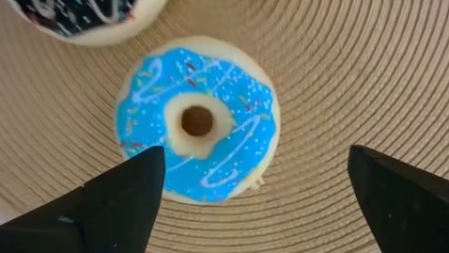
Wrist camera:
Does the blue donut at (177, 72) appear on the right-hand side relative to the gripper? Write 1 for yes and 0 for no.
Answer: 0
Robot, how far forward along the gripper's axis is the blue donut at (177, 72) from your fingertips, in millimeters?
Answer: approximately 37 millimeters
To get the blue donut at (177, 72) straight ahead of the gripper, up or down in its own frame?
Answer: up
